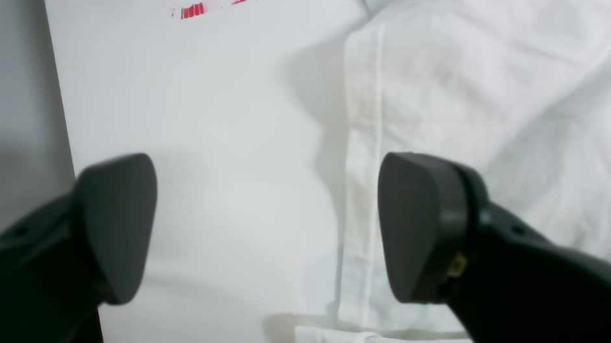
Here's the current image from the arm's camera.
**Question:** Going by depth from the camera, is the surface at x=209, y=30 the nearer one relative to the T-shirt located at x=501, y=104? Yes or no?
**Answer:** no

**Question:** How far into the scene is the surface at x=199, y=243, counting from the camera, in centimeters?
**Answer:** 28.2 centimeters

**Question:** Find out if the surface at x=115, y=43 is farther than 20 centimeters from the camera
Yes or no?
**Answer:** yes

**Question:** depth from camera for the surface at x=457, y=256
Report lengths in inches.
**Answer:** 2.9 inches

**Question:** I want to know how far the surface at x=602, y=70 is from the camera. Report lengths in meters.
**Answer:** 0.201 meters

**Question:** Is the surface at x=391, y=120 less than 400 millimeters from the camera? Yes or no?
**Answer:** yes

